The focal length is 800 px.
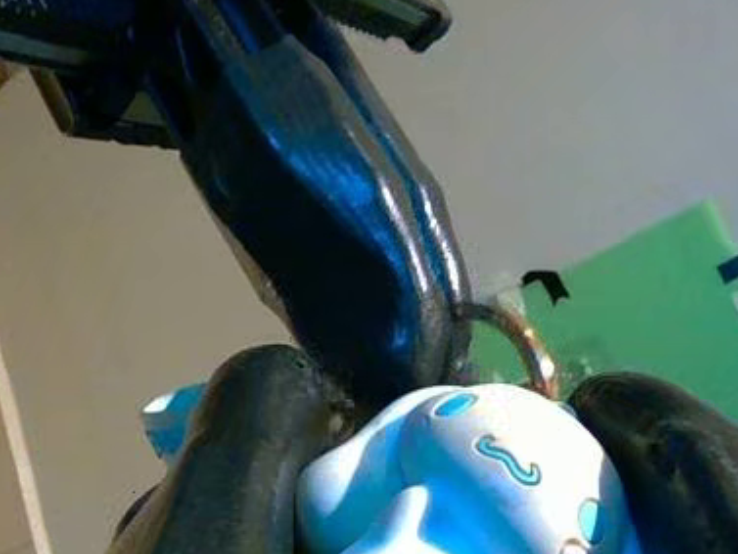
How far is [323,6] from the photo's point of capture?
0.483 ft

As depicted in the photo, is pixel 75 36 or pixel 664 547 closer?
pixel 664 547

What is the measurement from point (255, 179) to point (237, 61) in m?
0.02

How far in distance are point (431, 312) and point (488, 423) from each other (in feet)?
0.10

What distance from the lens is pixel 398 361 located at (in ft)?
0.33

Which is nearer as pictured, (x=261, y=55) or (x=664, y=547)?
(x=664, y=547)

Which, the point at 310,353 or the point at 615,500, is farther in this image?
the point at 310,353

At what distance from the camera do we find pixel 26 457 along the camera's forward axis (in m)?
1.05

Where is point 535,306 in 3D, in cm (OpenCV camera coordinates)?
(15.7, 2.8, 74.7)

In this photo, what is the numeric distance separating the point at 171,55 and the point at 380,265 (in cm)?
5.0

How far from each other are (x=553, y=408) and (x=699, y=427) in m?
0.01

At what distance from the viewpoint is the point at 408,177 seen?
11.4 cm

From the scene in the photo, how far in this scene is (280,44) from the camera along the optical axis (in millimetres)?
119

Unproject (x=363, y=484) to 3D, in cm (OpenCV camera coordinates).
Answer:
(-0.1, 2.0, 7.7)

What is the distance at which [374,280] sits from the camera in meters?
0.10

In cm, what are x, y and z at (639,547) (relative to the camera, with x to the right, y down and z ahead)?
(2.5, 2.5, 7.2)

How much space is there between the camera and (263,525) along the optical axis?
0.07m

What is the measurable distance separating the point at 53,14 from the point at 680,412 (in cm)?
10.2

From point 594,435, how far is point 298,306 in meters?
0.04

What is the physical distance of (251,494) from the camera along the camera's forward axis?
7.0cm

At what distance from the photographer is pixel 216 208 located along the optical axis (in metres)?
0.12
